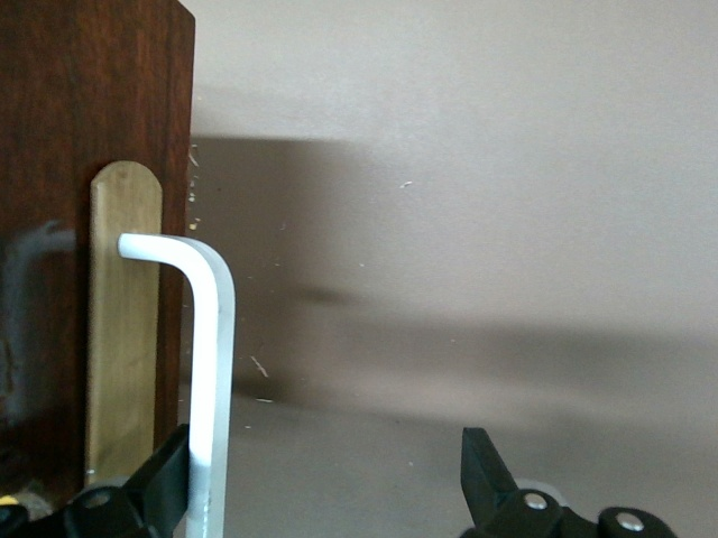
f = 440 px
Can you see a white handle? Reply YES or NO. YES
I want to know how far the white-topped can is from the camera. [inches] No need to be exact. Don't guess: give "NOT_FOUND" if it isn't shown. NOT_FOUND
